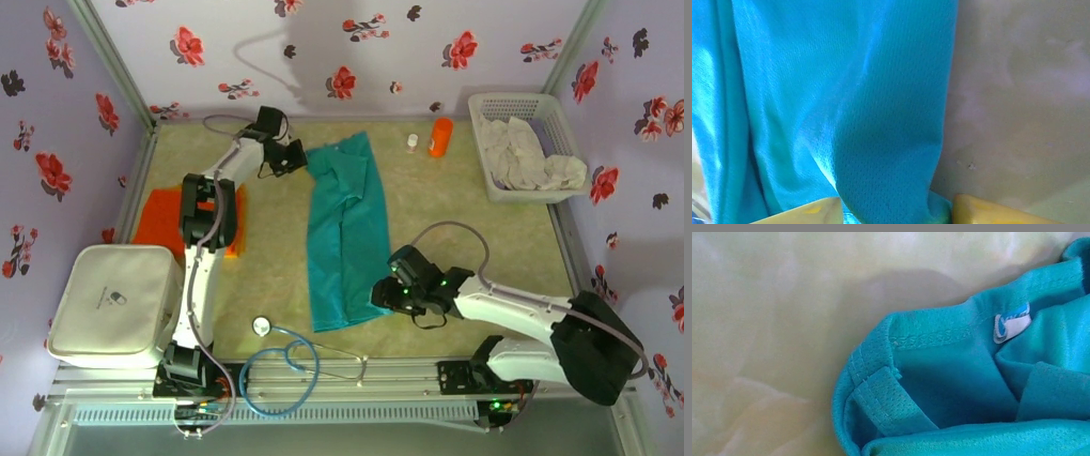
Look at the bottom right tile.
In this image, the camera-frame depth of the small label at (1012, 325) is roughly 12.5 centimetres.
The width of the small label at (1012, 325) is 1.0 centimetres.
